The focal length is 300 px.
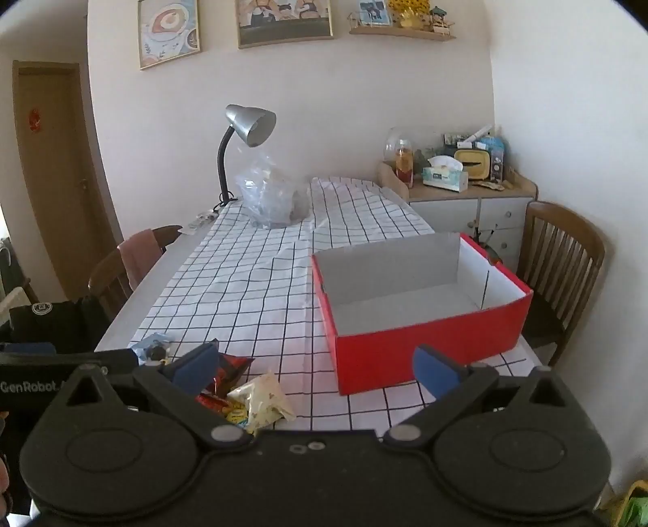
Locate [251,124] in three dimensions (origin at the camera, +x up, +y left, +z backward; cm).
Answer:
(47.6, 21.1, -84.5)

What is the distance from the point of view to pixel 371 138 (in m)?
1.181

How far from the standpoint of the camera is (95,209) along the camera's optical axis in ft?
7.202

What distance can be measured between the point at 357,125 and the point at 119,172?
1112 mm

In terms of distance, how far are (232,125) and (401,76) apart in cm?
74.5

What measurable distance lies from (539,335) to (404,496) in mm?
1045

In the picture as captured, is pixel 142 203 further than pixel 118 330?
Yes

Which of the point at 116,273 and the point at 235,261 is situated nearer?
the point at 235,261

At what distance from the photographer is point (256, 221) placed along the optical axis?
934mm

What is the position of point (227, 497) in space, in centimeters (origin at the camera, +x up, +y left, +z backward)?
(-3.7, 1.5, -3.9)

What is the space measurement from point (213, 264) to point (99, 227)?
94.52 inches

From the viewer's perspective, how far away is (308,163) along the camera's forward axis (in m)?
1.222

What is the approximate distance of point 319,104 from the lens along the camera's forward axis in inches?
43.40

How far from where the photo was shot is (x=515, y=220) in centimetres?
101.3

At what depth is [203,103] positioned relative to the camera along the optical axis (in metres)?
1.047

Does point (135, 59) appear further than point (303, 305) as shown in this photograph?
Yes

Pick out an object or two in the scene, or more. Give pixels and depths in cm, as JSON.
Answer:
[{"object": "sideboard", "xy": [466, 198], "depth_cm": 97.7}, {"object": "box", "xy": [421, 299], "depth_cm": 52.9}, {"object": "pale yellow bag", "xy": [263, 399], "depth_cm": 33.5}]

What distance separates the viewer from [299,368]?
0.425 metres
